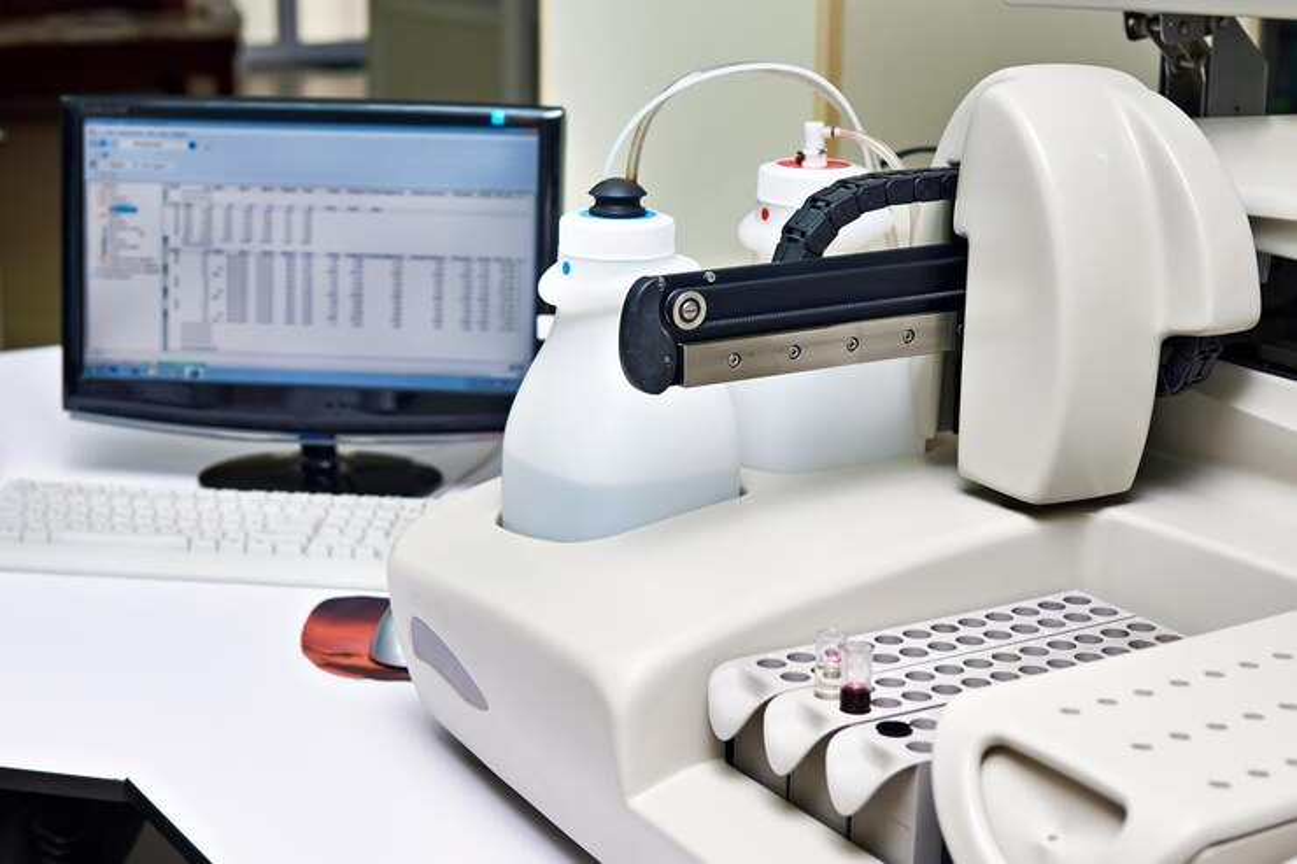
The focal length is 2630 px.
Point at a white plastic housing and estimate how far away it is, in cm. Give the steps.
Position in the image: (1082, 270)
Endpoints: (1054, 502), (1106, 70)
Apparent size = sqrt((1106 - 1054)^2 + (502 - 70)^2) = 435 px
Real size ≈ 27.4 cm
Distance from the camera = focal length * real size / apparent size = 2630 * 27.4 / 435 = 165.7 cm
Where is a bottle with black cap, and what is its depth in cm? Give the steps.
Position in the image: (593, 405)
Endpoints: (607, 535), (610, 177)
Apparent size = sqrt((610 - 607)^2 + (535 - 177)^2) = 358 px
Real size ≈ 23.1 cm
Distance from the camera = focal length * real size / apparent size = 2630 * 23.1 / 358 = 169.7 cm
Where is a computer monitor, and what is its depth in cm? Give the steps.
Position in the image: (305, 274)
Endpoints: (63, 274), (540, 270)
Apparent size = sqrt((540 - 63)^2 + (274 - 270)^2) = 477 px
Real size ≈ 42.1 cm
Distance from the camera = focal length * real size / apparent size = 2630 * 42.1 / 477 = 232.1 cm
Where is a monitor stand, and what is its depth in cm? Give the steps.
Position in the image: (325, 474)
Endpoints: (202, 472), (440, 475)
Apparent size = sqrt((440 - 202)^2 + (475 - 472)^2) = 238 px
Real size ≈ 21.4 cm
Distance from the camera = focal length * real size / apparent size = 2630 * 21.4 / 238 = 236.5 cm
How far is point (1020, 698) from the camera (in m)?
1.41
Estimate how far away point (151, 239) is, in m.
2.35
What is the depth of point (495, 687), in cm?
165.0
